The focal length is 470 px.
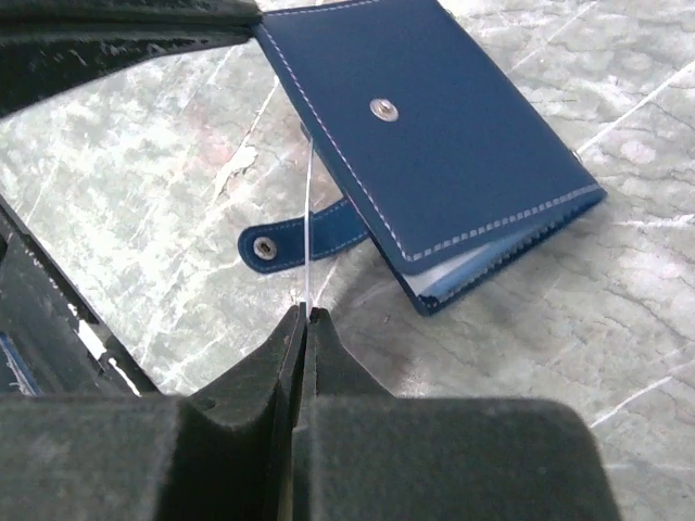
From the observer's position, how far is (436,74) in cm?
15.1

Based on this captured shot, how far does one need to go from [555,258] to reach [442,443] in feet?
0.497

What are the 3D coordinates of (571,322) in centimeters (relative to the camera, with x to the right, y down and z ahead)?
(7.6, 2.1, 16.3)

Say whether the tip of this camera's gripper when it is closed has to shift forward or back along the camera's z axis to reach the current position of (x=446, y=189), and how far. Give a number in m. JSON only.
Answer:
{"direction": "back", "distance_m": 0.021}

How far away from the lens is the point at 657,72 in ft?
0.519

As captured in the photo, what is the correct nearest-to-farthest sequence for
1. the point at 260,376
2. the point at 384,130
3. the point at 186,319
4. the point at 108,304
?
the point at 260,376
the point at 384,130
the point at 186,319
the point at 108,304

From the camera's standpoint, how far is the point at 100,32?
0.107 metres

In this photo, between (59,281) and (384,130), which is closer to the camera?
(384,130)

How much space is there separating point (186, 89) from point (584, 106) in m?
0.200

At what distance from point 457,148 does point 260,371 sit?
86 mm

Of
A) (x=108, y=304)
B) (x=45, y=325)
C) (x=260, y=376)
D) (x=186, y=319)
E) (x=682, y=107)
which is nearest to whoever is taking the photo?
(x=260, y=376)

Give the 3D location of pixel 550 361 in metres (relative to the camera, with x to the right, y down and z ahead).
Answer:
(0.070, 0.035, 0.165)

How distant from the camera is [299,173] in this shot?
219 mm

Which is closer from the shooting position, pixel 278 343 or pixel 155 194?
pixel 278 343

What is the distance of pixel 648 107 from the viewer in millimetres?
158

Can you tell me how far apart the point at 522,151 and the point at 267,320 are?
133 millimetres

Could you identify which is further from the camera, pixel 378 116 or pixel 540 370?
pixel 540 370

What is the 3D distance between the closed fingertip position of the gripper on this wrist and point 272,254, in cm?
3.5

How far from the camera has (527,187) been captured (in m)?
0.135

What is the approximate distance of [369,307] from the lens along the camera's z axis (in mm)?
197

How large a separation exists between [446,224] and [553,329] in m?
0.070

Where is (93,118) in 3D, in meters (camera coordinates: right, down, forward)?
(-0.164, -0.091, 0.294)

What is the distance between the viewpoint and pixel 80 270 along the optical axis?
28.7 cm

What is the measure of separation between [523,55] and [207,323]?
184 millimetres

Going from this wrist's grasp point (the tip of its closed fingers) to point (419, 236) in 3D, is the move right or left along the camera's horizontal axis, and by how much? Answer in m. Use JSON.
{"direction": "right", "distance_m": 0.030}

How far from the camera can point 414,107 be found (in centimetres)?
14.1

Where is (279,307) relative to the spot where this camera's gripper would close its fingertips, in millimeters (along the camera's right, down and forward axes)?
(-19, 4, 68)
